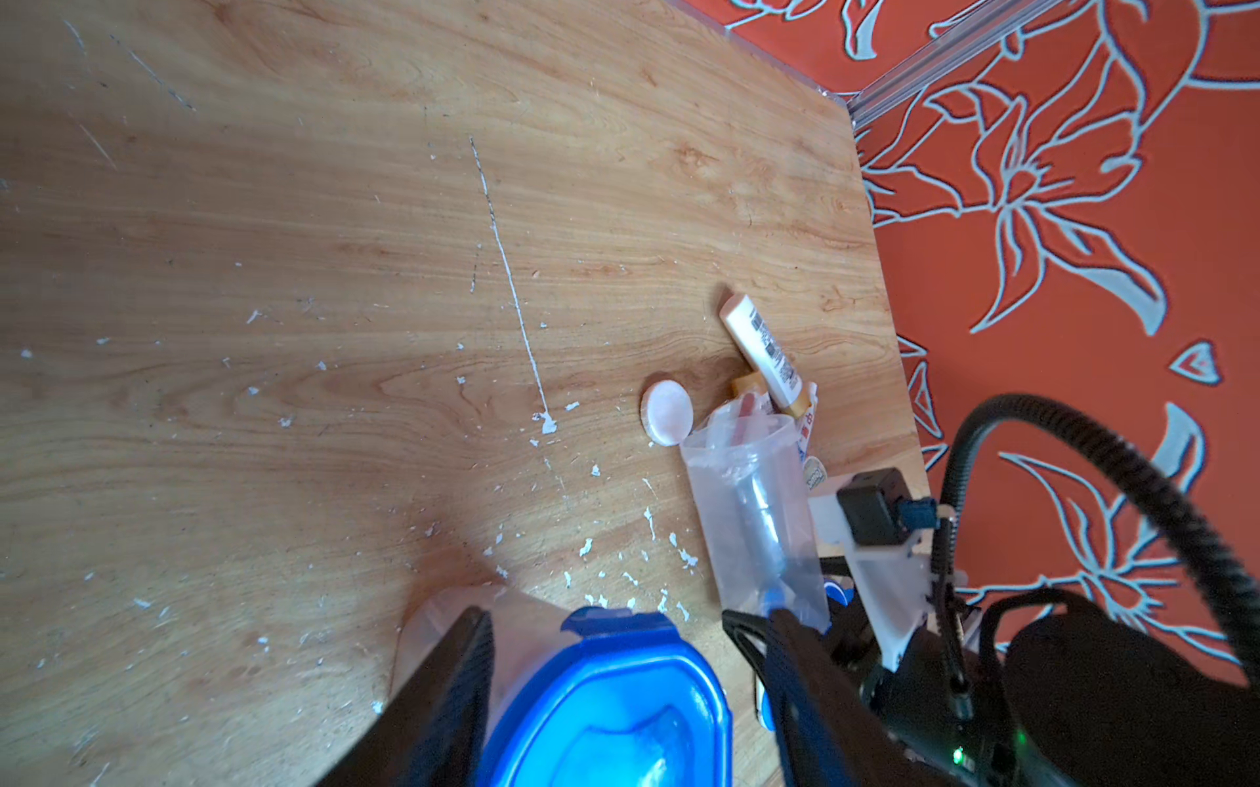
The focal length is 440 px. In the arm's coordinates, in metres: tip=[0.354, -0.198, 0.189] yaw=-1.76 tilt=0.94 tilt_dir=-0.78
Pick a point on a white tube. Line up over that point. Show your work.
White tube: pixel (741, 318)
Spot straight below the gripper: (435, 561)
Offset right in the picture ≈ 0.220 m
Offset up in the picture ≈ 0.171 m
Picture right, in the arm's axes = (cos(yaw), sin(yaw)) = (cos(-1.76), sin(-1.76)) = (-0.188, -0.982)
Picture up, in the arm's axes = (-sin(yaw), cos(yaw)) = (0.982, -0.188)
Move = offset right × picture right + offset up × picture up = 0.220 × (-0.188, -0.982) + 0.171 × (0.982, -0.188) = (0.127, -0.248) m
Target = tip + move = (0.354, -0.198) + (0.127, -0.248) = (0.481, -0.446) m
Length of the move = √(0.127² + (-0.248)²) = 0.279 m
Lined up before moving (within 0.02 m)? 0.279 ≥ 0.02, so no
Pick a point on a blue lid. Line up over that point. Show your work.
Blue lid: pixel (619, 717)
Spot straight below the gripper: (435, 561)
Offset right in the picture ≈ 0.013 m
Offset up in the picture ≈ -0.026 m
Picture right, in the arm's axes = (cos(yaw), sin(yaw)) = (cos(-1.76), sin(-1.76)) = (-0.188, -0.982)
Picture up, in the arm's axes = (-sin(yaw), cos(yaw)) = (0.982, -0.188)
Move = offset right × picture right + offset up × picture up = 0.013 × (-0.188, -0.982) + (-0.026) × (0.982, -0.188) = (-0.028, -0.008) m
Target = tip + move = (0.354, -0.198) + (-0.028, -0.008) = (0.326, -0.206) m
Length of the move = √((-0.028)² + (-0.008)²) = 0.029 m
Lined up before moving (within 0.02 m)? 0.029 ≥ 0.02, so no
